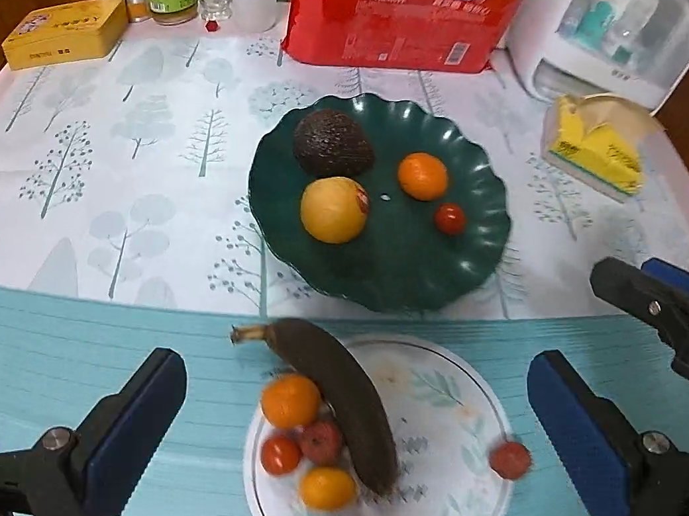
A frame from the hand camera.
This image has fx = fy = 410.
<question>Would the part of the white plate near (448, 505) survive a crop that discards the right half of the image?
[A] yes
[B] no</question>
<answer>B</answer>
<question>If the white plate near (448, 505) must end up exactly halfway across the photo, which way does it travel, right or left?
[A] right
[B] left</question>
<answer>B</answer>
